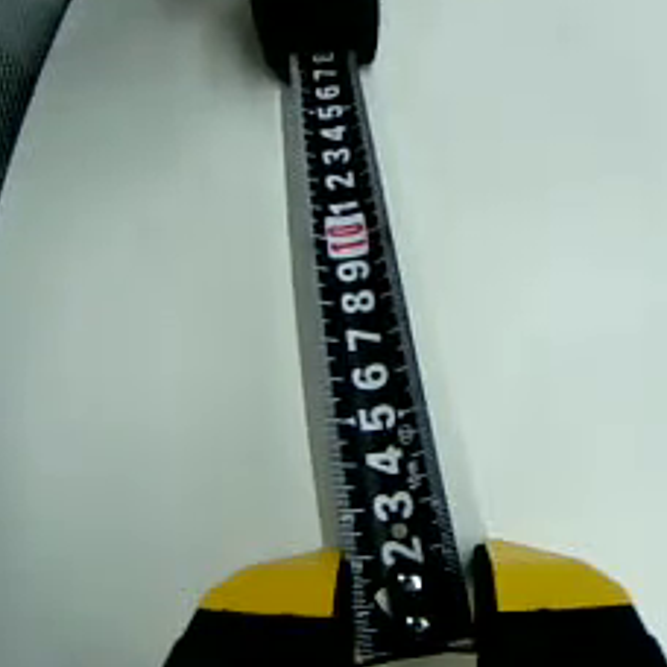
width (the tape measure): 2.7 cm
